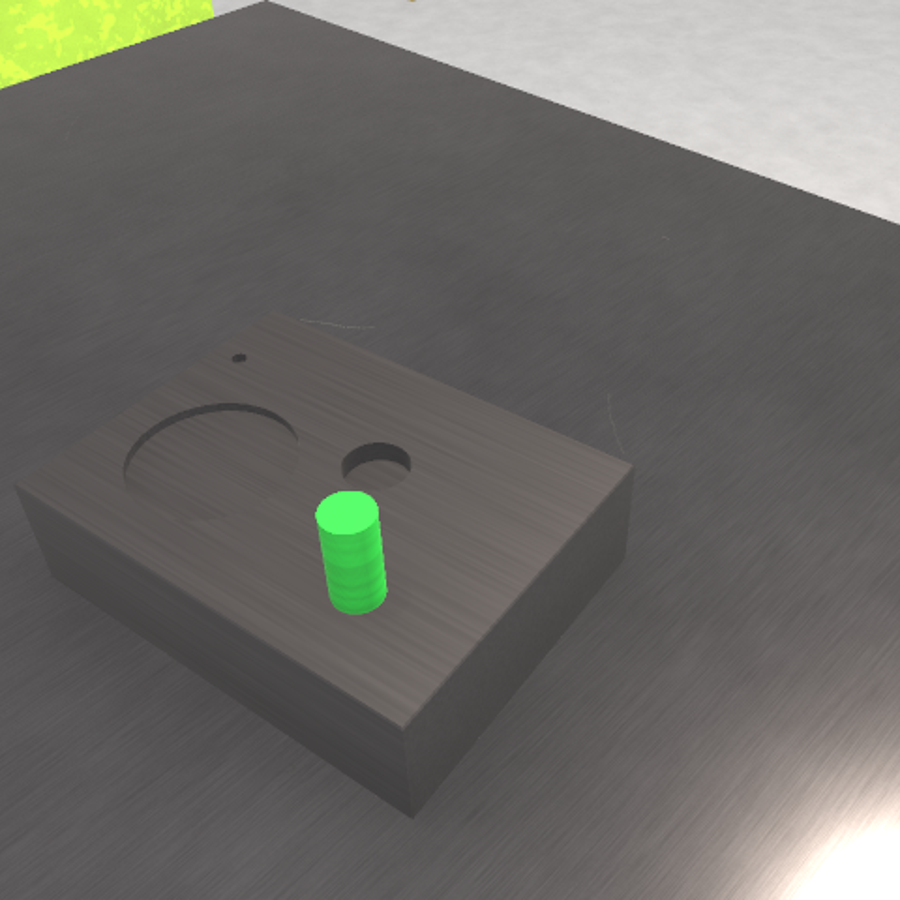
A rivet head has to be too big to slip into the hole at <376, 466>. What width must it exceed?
2.0 centimetres.
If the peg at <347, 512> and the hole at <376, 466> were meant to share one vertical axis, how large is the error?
4.7 centimetres.
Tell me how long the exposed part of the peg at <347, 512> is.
2.8 centimetres.
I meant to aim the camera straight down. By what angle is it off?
48 deg.
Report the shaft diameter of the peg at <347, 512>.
1.4 centimetres.
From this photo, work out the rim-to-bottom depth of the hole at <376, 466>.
0.7 centimetres.
